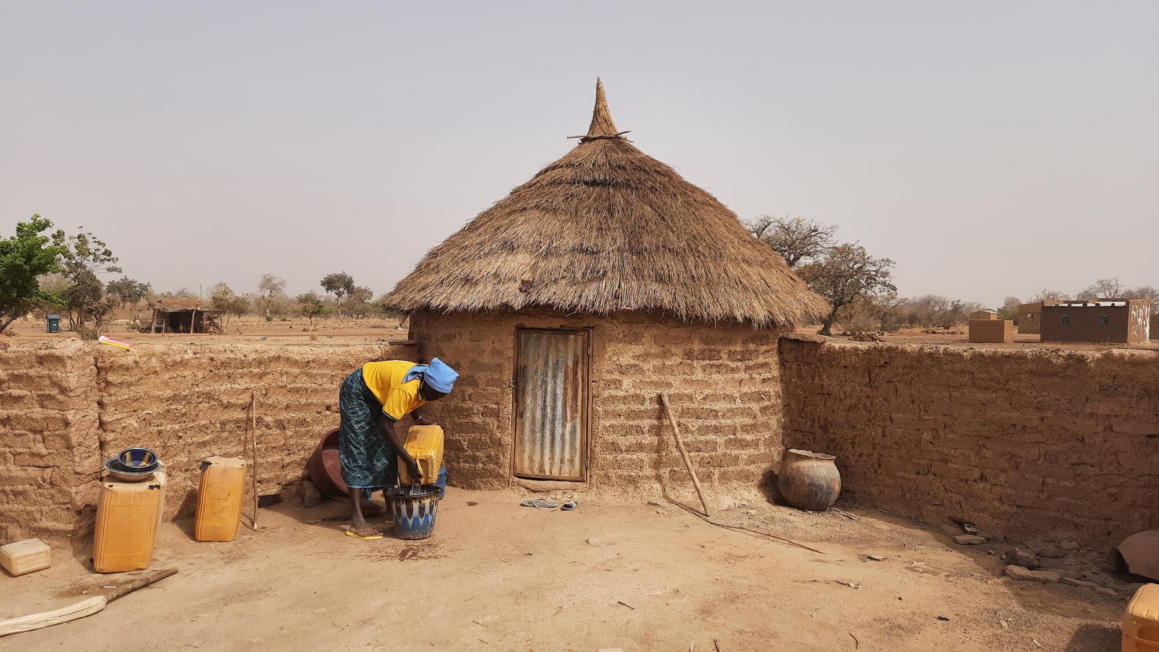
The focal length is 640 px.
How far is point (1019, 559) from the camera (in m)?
4.676
